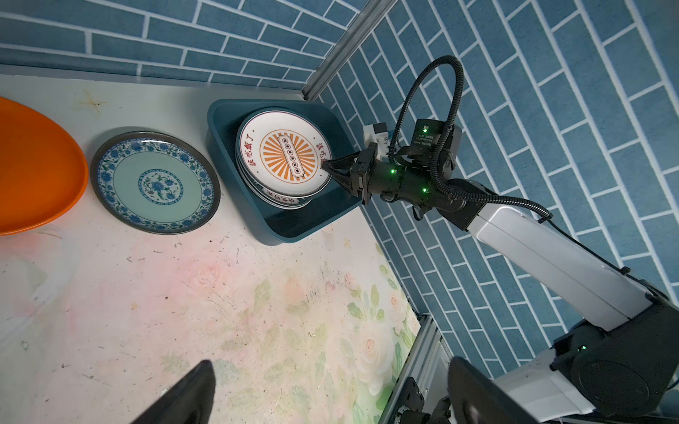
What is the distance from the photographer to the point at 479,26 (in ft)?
1.496

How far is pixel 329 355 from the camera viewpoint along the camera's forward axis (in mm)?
451

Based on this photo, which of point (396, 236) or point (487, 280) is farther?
point (396, 236)

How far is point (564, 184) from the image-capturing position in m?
0.459

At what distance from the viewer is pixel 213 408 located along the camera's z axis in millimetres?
309

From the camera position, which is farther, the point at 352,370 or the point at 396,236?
the point at 396,236

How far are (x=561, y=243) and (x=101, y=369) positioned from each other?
1.746ft

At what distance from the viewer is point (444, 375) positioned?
67.8 cm

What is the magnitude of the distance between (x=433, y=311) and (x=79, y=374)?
29.64 inches

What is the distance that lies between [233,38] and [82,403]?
529 mm

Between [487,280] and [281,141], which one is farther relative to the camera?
[487,280]

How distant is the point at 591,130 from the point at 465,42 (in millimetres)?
272

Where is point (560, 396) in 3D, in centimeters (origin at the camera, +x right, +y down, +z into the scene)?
(27.2, 18.1, 27.9)

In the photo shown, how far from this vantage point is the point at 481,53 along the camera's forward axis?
0.467 meters

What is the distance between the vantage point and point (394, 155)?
39.5cm

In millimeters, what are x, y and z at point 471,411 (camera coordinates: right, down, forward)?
(46, 54, 76)

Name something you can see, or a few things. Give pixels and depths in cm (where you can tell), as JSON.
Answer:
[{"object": "sunburst plate", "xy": [287, 158], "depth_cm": 46.5}, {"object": "orange plate", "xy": [36, 172]}]

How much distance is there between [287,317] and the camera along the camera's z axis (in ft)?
1.373
